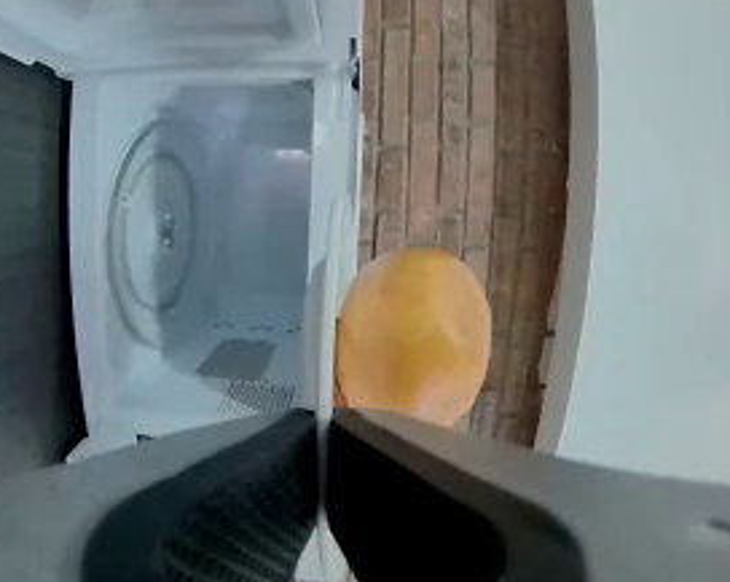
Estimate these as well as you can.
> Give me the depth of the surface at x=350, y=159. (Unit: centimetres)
27.4 centimetres or so.
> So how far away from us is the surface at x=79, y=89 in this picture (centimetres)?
Looks like 25.2 centimetres.
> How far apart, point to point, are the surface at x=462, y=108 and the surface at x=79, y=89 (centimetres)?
It comes to 66.5 centimetres.
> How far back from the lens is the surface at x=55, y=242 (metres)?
It's 0.285 metres away.
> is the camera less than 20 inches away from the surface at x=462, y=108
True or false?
false
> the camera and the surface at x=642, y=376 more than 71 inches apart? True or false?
false
